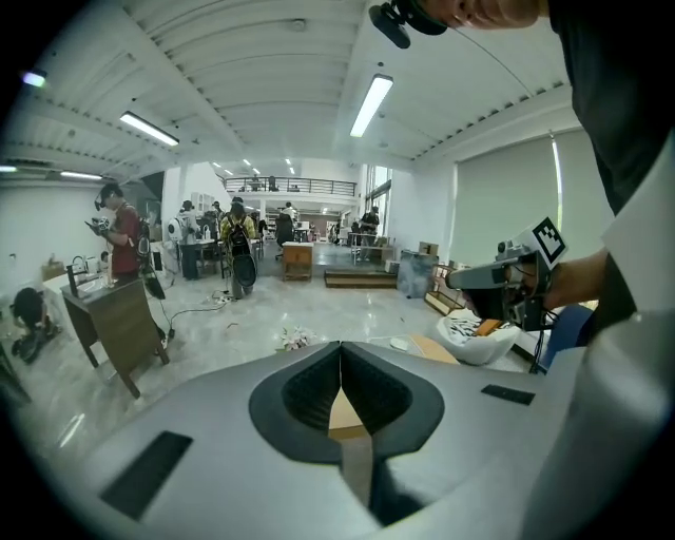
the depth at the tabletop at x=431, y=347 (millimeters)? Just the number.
804
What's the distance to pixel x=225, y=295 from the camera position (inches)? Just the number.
89.0
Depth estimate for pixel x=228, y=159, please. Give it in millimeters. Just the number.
2890
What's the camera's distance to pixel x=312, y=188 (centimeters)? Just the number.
496.6
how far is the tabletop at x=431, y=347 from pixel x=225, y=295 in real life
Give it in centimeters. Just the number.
279.6
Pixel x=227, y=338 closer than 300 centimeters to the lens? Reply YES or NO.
YES
